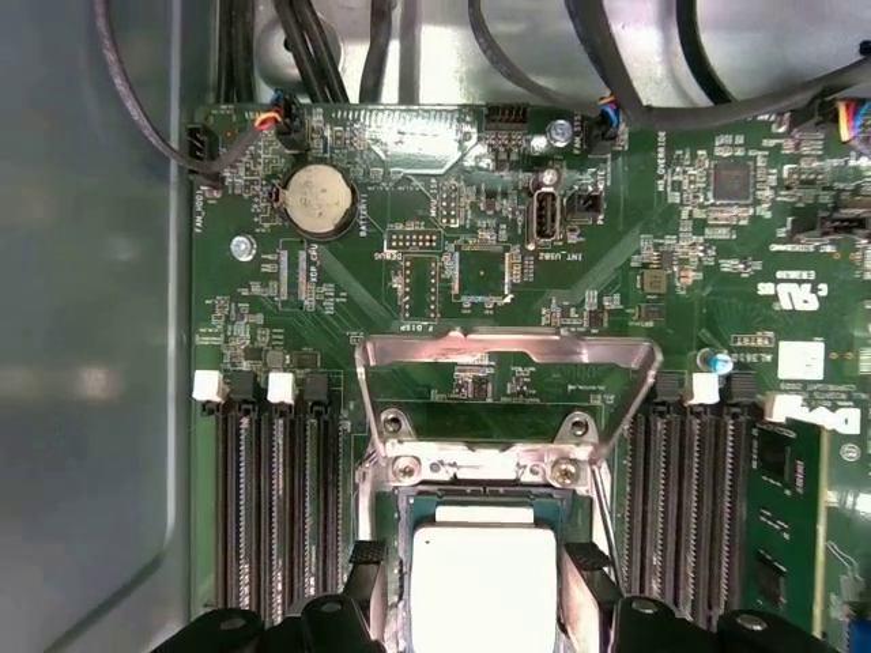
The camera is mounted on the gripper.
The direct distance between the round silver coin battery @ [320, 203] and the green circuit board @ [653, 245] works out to ten centimetres.
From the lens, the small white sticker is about sixteen centimetres away.
